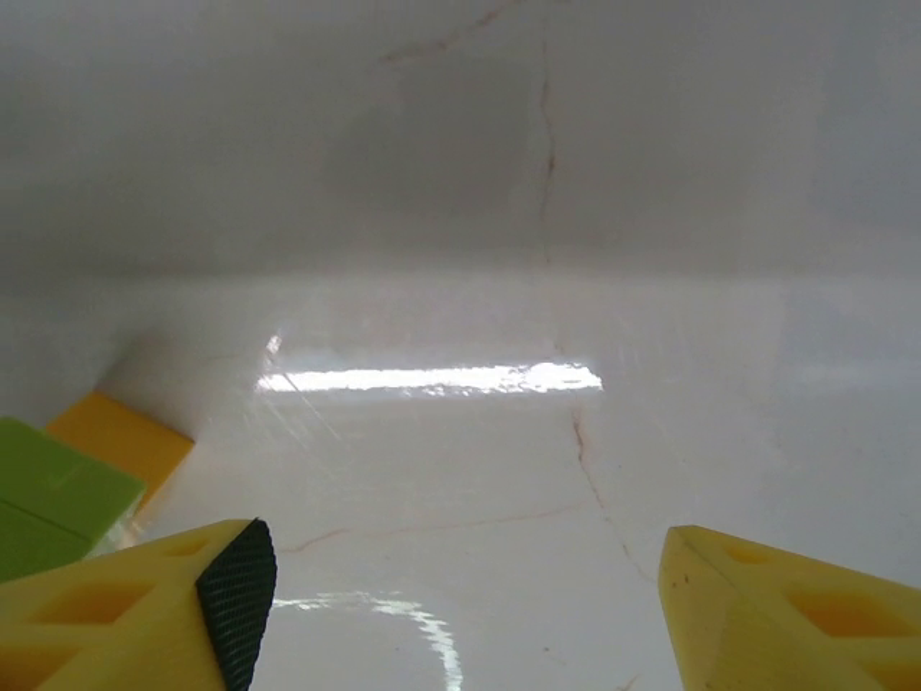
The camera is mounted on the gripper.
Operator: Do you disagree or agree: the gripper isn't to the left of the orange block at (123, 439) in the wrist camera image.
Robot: agree
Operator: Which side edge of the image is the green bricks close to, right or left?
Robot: left
